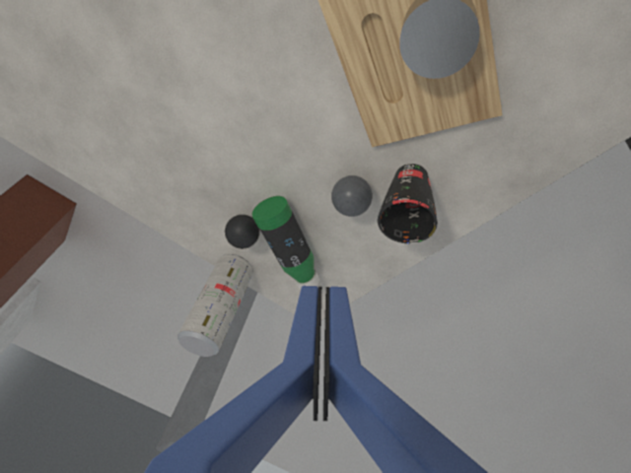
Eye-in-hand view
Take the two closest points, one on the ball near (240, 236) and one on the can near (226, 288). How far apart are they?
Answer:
0.05 metres
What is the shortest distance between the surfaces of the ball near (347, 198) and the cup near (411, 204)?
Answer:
0.02 metres
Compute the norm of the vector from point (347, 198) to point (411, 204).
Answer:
0.07 metres
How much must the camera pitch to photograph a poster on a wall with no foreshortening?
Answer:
44 deg
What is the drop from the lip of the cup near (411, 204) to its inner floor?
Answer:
0.06 metres
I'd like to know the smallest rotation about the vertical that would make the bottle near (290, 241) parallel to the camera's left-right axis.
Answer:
70 deg
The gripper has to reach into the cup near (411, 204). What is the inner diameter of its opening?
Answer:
0.05 metres
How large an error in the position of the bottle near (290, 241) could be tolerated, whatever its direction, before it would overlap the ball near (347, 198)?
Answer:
0.06 metres
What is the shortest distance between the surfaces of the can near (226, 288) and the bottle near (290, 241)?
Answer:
0.07 metres
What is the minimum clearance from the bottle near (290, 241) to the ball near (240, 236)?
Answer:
0.01 metres
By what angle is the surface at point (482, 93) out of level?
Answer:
0 deg
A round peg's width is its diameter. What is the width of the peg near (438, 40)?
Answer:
0.05 metres
